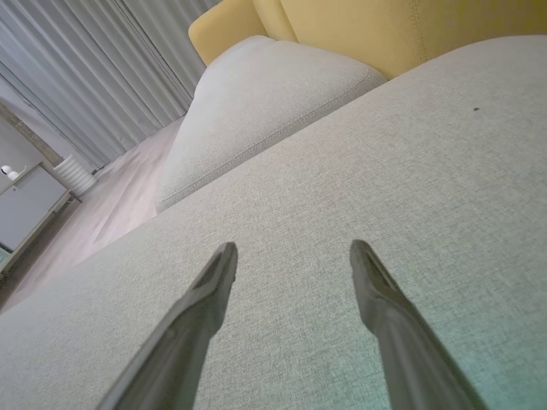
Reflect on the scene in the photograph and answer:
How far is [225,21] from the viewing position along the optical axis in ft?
7.927

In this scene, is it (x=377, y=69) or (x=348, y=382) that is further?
(x=377, y=69)

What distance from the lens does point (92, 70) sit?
326.2 centimetres

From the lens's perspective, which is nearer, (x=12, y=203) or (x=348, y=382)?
(x=348, y=382)

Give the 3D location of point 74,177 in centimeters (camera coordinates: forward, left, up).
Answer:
(300.4, 204.8, 28.2)

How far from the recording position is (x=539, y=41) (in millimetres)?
265

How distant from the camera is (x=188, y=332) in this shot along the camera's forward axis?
0.069 metres

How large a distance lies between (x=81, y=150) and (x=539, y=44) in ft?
14.216

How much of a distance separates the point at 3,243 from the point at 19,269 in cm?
35.5

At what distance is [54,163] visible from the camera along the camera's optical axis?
9.792 ft

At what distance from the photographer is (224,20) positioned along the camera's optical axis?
2.413m

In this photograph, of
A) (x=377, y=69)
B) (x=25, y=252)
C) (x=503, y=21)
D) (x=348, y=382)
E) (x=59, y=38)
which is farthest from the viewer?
(x=59, y=38)

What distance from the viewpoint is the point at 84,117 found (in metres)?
3.479

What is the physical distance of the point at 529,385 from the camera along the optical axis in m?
0.091

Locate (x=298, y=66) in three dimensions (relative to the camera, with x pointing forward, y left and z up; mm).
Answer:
(711, -62, 339)

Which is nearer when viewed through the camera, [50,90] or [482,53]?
[482,53]

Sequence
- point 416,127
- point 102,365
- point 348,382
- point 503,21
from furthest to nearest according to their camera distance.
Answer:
1. point 503,21
2. point 416,127
3. point 102,365
4. point 348,382

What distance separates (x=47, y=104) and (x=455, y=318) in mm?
4364

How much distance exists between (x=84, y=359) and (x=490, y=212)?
1.032 feet

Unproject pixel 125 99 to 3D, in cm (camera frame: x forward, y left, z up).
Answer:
(344.4, 172.1, 122.2)

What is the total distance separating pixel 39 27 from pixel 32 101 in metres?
0.792

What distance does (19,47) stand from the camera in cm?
305.0

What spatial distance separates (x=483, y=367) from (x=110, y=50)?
3976 mm
